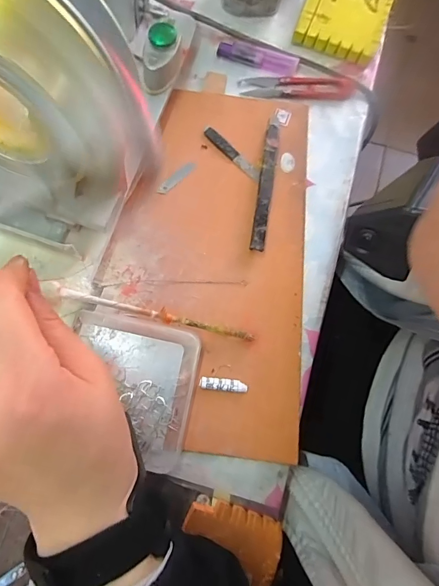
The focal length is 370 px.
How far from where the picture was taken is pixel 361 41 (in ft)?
1.312

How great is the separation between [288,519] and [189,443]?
0.394ft

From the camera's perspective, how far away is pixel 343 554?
0.821 feet

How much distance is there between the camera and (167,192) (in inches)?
13.08

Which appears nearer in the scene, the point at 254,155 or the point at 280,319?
the point at 280,319

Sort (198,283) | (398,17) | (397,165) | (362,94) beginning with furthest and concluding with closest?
(398,17), (397,165), (362,94), (198,283)

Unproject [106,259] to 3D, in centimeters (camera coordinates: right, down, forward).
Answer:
(-9.7, -2.6, 30.6)

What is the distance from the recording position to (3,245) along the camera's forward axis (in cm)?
27.2

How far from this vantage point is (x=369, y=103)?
0.397 m

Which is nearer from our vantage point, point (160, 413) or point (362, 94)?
point (160, 413)

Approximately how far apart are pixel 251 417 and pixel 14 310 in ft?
0.672

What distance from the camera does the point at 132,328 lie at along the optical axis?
0.291m

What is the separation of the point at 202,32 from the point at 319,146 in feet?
0.543

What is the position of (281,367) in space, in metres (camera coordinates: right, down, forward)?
(0.046, 0.061, 0.303)

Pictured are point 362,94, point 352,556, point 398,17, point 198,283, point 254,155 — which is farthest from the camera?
point 398,17

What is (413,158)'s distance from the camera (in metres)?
1.252

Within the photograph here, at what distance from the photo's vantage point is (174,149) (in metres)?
0.350

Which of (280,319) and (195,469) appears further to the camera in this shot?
(280,319)

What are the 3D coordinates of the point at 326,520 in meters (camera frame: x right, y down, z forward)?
(0.076, 0.168, 0.278)

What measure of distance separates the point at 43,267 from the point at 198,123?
0.199m

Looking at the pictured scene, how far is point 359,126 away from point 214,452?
12.81 inches

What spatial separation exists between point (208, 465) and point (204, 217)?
0.668 feet

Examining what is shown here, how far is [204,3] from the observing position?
40.2 centimetres
